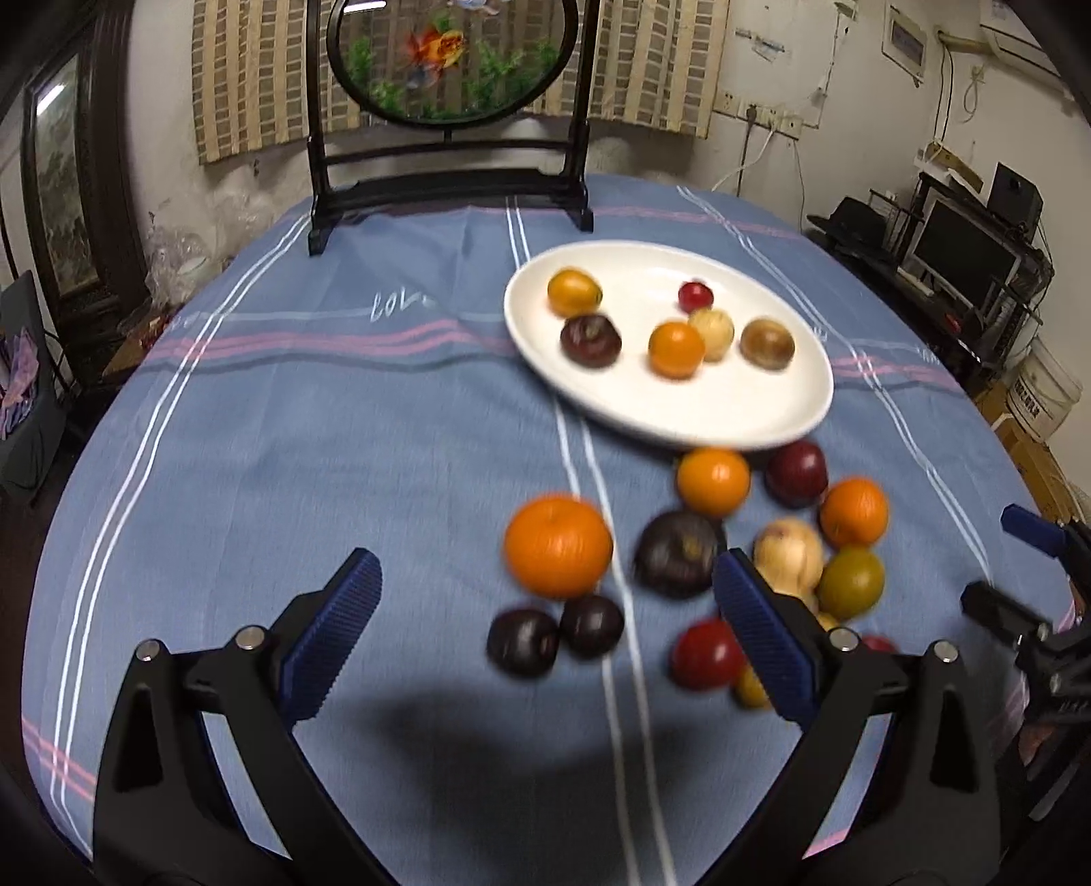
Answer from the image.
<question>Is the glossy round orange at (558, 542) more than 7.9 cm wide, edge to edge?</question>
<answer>No.</answer>
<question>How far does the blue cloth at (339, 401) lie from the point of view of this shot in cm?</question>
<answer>Approximately 24.6 cm.</answer>
